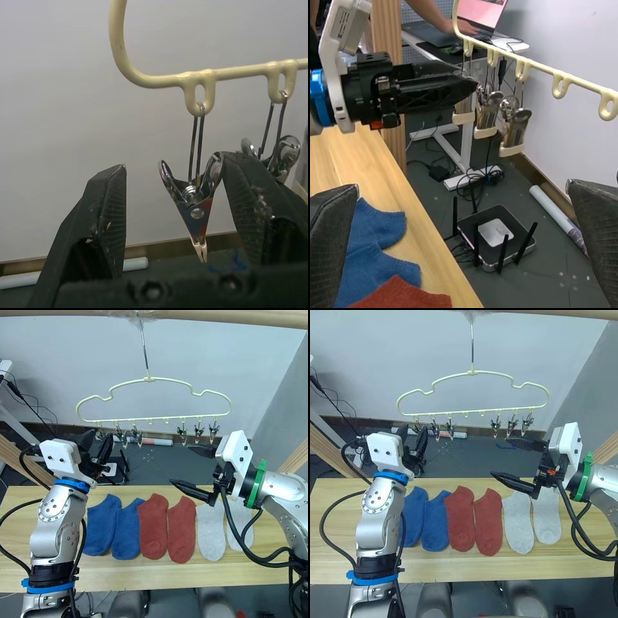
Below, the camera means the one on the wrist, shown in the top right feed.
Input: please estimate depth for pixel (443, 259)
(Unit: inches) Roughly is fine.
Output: Looks like 15 in.
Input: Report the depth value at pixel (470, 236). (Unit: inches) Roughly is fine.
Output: Close to 45 in.
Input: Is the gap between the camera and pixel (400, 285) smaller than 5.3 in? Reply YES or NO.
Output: NO.
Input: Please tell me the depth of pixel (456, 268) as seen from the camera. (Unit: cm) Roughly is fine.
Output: 37 cm.
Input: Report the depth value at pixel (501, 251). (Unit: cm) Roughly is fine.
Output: About 105 cm.
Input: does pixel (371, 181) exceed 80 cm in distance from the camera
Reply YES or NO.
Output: NO.
